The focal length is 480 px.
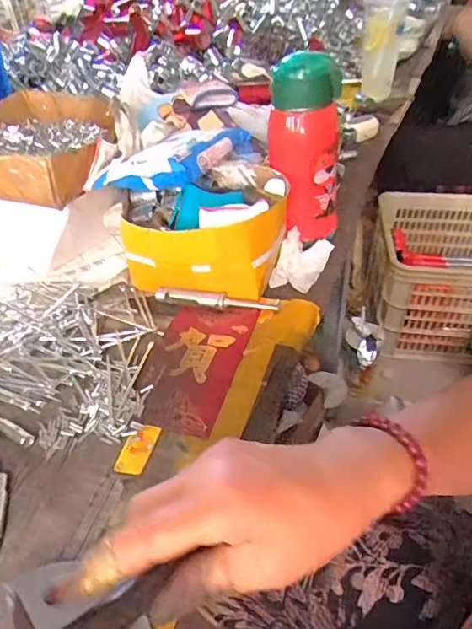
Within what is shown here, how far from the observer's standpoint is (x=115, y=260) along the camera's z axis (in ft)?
1.899

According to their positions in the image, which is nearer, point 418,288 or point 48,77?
point 48,77

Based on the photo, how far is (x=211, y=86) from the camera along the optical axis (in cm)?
67.7

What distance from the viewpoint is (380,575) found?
1.376 feet

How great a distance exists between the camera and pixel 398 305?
3.658 ft

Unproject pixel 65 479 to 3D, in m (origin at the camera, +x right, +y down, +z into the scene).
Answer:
(-0.133, 0.129, 0.372)

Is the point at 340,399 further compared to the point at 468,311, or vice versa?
the point at 468,311

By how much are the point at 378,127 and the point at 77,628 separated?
815mm

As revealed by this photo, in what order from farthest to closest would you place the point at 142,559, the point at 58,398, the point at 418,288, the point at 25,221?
1. the point at 418,288
2. the point at 25,221
3. the point at 58,398
4. the point at 142,559

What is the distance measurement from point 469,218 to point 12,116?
1.152 m

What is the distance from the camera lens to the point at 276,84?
492mm

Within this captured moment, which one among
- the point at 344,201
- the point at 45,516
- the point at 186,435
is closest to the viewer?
the point at 45,516

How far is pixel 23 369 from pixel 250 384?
0.222m

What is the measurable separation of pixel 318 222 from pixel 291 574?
1.357 feet

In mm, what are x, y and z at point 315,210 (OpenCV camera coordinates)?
(93, -122, 556)

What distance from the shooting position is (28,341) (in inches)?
18.92

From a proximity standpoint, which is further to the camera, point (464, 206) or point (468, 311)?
point (464, 206)

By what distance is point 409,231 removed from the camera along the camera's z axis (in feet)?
4.404

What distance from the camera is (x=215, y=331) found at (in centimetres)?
48.3

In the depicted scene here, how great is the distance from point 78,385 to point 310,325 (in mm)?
234

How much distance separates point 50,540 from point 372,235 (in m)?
1.136

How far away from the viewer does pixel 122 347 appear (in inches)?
18.66

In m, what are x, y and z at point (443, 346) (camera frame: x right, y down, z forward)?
(0.515, 0.080, 1.180)
